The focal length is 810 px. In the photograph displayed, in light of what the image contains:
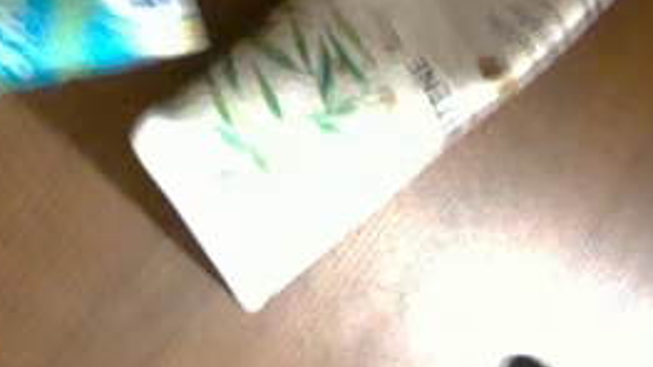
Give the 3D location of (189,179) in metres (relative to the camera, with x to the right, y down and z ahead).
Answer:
(-0.033, -0.001, 0.191)

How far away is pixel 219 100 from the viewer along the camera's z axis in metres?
0.189

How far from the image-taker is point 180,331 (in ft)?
0.748

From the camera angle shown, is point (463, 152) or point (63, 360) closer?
point (63, 360)

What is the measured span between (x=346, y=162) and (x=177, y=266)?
0.057 meters

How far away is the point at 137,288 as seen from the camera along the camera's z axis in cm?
22.0

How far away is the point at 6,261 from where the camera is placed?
202 mm

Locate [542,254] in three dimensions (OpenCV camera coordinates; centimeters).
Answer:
(7.2, 2.3, 28.9)

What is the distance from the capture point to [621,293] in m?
0.310

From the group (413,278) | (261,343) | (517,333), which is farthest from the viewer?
(517,333)

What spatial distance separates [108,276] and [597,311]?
179 mm

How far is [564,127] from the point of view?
285 millimetres

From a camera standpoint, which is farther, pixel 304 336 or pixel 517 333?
pixel 517 333

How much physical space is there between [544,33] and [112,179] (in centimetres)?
12.2

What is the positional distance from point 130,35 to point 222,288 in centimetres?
9.1

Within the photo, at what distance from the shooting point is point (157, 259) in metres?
0.221

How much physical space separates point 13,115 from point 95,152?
0.077ft

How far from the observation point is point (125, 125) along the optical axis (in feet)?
0.693

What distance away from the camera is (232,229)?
0.678ft

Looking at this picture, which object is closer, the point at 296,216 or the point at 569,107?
the point at 296,216

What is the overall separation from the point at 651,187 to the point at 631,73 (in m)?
0.043

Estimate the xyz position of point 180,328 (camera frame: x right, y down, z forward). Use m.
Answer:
(-0.042, 0.040, 0.228)

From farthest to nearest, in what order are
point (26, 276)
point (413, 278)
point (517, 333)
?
point (517, 333)
point (413, 278)
point (26, 276)
